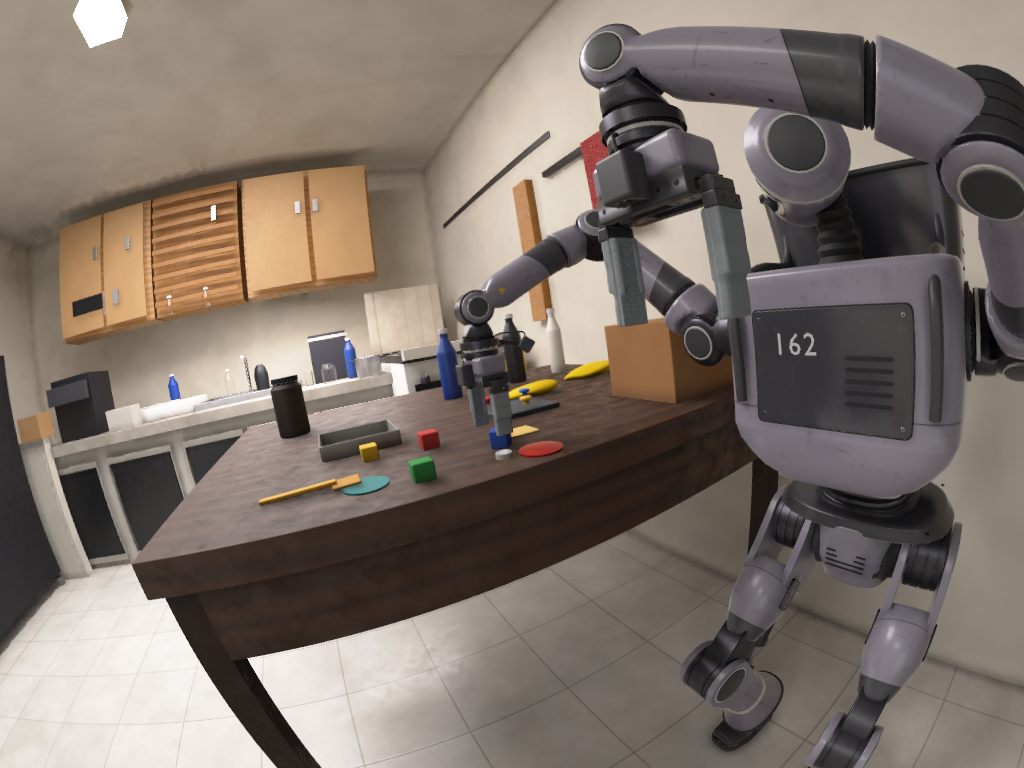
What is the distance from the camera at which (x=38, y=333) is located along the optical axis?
208.6 centimetres

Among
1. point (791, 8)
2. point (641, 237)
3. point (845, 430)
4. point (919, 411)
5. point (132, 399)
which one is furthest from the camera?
point (132, 399)

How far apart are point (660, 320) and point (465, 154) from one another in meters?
2.59

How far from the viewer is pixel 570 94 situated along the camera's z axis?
1.68 meters

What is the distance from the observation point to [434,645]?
1342 millimetres

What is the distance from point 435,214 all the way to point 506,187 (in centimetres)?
147.1

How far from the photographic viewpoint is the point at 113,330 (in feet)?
7.12

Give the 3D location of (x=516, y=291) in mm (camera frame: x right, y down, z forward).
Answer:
(8, -162, 727)

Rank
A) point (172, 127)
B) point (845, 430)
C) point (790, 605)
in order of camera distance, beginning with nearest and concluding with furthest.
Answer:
point (845, 430)
point (790, 605)
point (172, 127)

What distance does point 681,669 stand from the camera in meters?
0.65

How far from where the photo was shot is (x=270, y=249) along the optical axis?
2.65 meters

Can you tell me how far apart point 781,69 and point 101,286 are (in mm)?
3784

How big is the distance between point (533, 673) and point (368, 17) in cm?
288.2

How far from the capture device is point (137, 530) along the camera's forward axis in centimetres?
191.8

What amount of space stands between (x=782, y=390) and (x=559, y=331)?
48.23 inches

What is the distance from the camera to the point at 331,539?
0.50m

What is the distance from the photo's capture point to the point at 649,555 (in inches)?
68.44

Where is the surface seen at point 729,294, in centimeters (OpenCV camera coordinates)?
(13.8, -5.7, 23.9)

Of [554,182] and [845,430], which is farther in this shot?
[554,182]

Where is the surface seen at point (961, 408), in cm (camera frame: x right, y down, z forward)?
(48.4, 2.6, 26.6)

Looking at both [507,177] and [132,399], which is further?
[132,399]

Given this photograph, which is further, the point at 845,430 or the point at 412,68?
the point at 412,68

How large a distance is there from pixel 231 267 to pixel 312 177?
3.033ft
